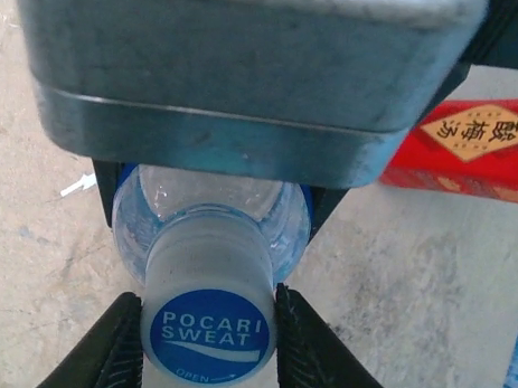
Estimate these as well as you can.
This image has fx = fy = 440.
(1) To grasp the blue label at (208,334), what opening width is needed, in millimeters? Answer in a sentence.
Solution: Measured across, the blue label at (208,334) comes to 24 millimeters.
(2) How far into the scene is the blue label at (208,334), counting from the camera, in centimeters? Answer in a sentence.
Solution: From the lens, the blue label at (208,334) is about 8.8 centimeters away.
